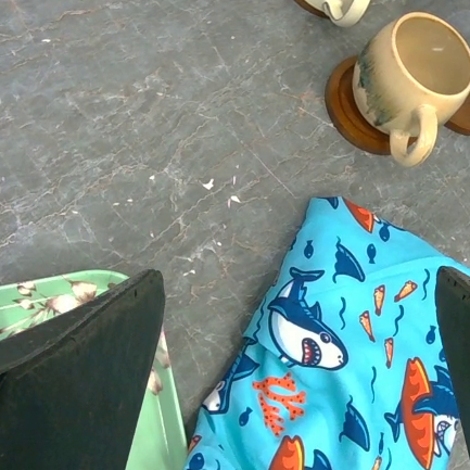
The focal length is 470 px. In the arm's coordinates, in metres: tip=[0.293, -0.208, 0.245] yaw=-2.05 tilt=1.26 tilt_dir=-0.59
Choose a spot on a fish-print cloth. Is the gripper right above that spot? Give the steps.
Fish-print cloth: pixel (329, 406)
Spot straight below the gripper: (201, 348)
Gap right in the image ≈ 0.090 m
Gap up in the image ≈ -0.041 m
Image right, in the arm's axes = (cos(yaw), sin(yaw)) = (cos(-2.05), sin(-2.05)) = (-0.461, -0.887)
Image up, in the arm's axes = (-sin(yaw), cos(yaw)) = (0.887, -0.461)
Move = gap right * image right + gap up * image up = 0.090 * (-0.461, -0.887) + (-0.041) * (0.887, -0.461) = (-0.078, -0.061) m
New position = tip + move = (0.293, -0.208) + (-0.078, -0.061) = (0.215, -0.269) m
Length of the move = sqrt((-0.078)^2 + (-0.061)^2) = 0.099 m
Lined up (within 0.02 m)? 0.099 >= 0.02, so no
